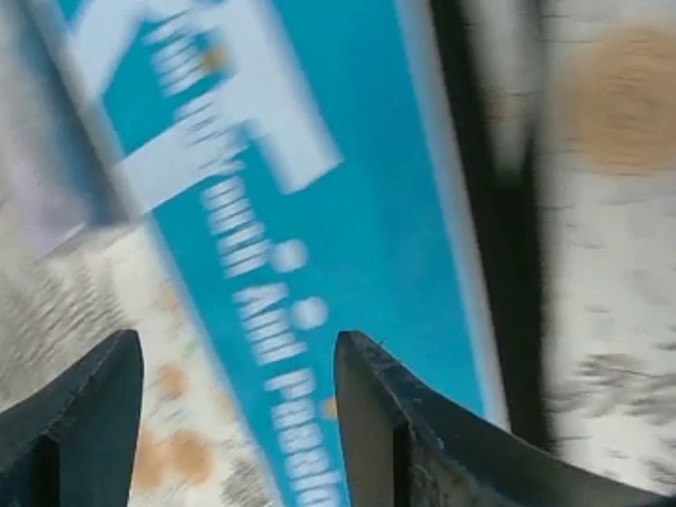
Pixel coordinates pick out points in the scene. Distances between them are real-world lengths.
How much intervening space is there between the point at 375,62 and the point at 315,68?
0.084 feet

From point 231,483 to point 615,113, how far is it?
23.3cm

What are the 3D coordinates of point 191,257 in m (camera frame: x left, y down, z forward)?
(0.064, 0.002, 0.318)

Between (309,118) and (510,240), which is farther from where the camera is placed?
(309,118)

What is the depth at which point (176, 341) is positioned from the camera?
0.35 m

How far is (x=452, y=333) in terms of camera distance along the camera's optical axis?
0.848 ft

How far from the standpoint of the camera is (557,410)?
0.872ft

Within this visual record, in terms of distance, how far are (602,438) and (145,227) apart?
0.22 meters

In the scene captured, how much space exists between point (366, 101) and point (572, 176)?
0.07 meters

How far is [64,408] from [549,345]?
198mm

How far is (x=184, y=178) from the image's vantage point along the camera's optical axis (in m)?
0.31

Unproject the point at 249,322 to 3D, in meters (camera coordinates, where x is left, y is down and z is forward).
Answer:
(0.038, 0.029, 0.307)

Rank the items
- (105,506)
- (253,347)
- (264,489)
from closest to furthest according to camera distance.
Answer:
(105,506)
(253,347)
(264,489)

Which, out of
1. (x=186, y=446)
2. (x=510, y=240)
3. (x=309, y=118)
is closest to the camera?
(x=510, y=240)

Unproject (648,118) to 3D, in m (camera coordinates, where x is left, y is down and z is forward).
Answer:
(-0.094, -0.041, 0.237)

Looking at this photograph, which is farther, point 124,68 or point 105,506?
point 124,68

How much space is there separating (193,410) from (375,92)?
0.18m

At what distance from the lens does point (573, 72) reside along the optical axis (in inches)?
9.67

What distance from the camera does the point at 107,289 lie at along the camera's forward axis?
370 mm

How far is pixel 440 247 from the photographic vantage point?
0.26m

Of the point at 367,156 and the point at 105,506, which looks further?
the point at 367,156

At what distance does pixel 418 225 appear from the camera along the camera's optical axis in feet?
0.85

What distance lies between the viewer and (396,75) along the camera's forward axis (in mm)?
256
